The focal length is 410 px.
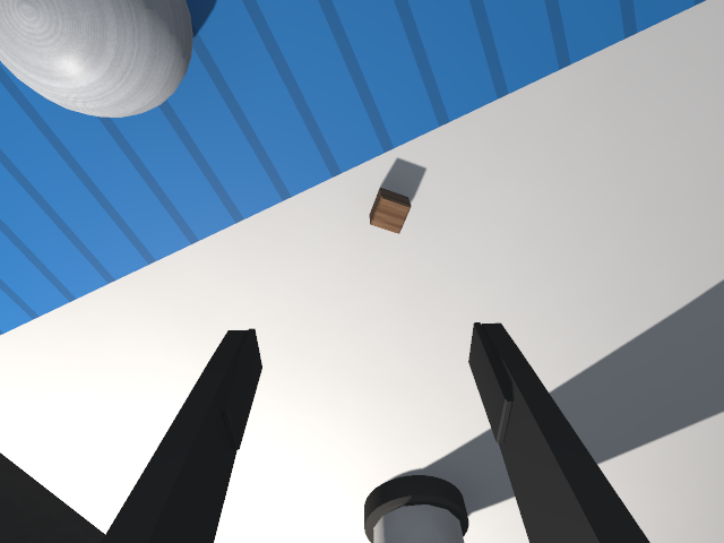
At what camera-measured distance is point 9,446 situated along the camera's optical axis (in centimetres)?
32.2

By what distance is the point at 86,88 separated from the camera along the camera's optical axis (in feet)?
0.47

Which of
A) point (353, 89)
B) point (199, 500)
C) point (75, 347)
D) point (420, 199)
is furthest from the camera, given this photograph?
point (75, 347)

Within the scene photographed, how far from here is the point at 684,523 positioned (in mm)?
385

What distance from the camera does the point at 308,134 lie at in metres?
0.21

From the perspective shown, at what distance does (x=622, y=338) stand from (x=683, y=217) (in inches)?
3.48

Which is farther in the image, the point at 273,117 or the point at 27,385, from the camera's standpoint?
the point at 27,385

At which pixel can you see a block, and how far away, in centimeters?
[389, 210], 21.6 centimeters

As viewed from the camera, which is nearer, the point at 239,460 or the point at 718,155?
the point at 718,155

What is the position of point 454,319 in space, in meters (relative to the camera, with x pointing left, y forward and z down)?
(-0.061, 0.270, 0.032)

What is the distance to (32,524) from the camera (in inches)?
71.19

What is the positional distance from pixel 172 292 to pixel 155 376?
0.07m

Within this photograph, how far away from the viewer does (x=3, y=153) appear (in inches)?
8.45

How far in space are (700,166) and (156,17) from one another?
0.27m

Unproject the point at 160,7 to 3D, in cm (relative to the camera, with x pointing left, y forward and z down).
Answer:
(7.1, 14.3, -9.3)

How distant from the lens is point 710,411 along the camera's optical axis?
1.032 feet

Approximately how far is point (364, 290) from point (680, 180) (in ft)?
0.62

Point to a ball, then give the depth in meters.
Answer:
(97, 51), 0.136 meters

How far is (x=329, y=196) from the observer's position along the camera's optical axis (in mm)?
229
